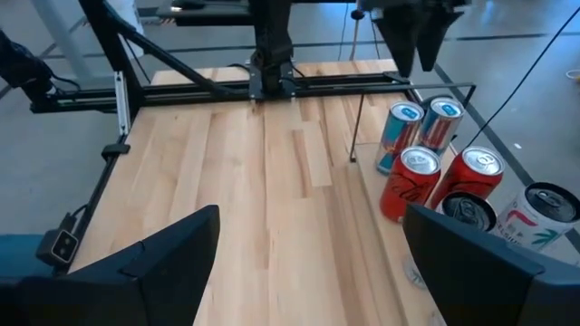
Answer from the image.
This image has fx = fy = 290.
the red can at (x=415, y=172), width
A) 247 mm
B) 121 mm
C) 59 mm
C) 59 mm
So how far away from us is the red can at (x=415, y=172) in this picture?
A) 181 mm
B) 267 mm
C) 396 mm
C) 396 mm
depth from camera for the blue canned beverage at (x=405, y=112)
A) 719 mm
B) 467 mm
B) 467 mm
